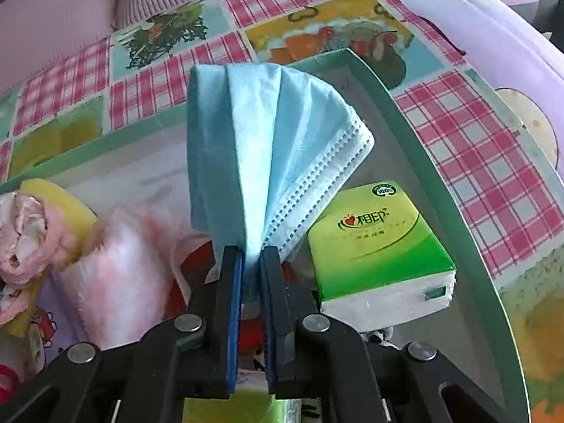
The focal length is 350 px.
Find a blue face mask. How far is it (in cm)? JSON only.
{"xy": [274, 141], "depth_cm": 13.1}
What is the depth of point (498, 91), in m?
0.177
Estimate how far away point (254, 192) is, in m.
0.121
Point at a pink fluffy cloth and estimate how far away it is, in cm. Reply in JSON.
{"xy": [119, 284], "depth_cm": 11.9}
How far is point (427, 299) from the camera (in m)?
0.100
